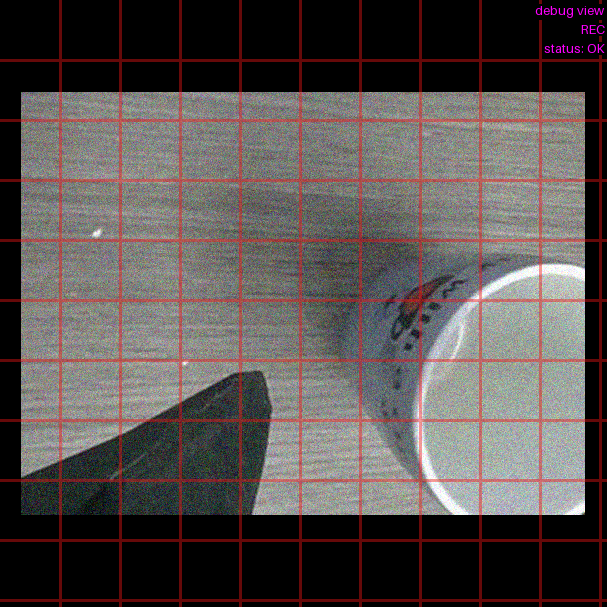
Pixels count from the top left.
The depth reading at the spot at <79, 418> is 243 mm.
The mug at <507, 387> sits 229 mm from the camera.
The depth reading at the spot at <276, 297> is 251 mm.
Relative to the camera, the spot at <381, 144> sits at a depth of 251 mm.
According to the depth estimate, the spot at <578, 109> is 265 mm from the camera.
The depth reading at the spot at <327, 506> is 267 mm.
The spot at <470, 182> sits 260 mm from the camera.
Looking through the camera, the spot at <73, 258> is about 236 mm away.
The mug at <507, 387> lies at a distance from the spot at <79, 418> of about 126 mm.
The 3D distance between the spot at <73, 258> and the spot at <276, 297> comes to 58 mm.
